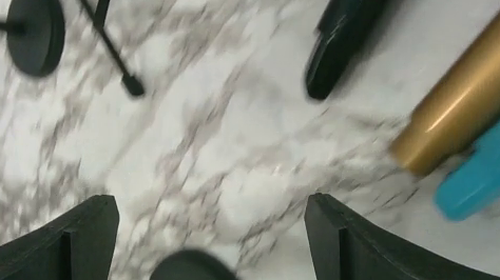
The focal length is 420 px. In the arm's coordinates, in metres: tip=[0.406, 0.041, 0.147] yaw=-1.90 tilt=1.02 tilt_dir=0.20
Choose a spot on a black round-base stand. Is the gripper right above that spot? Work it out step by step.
Black round-base stand: at (37, 45)
Spot straight below the gripper: (358, 171)
Error right in the picture ≈ -0.350 m
Error up in the picture ≈ 0.119 m
Picture right, in the arm's axes = (cos(yaw), sin(yaw)) = (cos(-1.90), sin(-1.90)) = (-0.323, -0.946)
Picture up, in the arm's axes = (-sin(yaw), cos(yaw)) = (0.946, -0.323)
Move = error right × picture right + error up × picture up = -0.350 × (-0.323, -0.946) + 0.119 × (0.946, -0.323) = (0.226, 0.293) m
Goal = tip + move = (0.406, 0.041) + (0.226, 0.293) = (0.632, 0.334) m
Distance to move = √(0.226² + 0.293²) = 0.370 m
Lined up (within 0.02 m)? 0.370 ≥ 0.02, so no
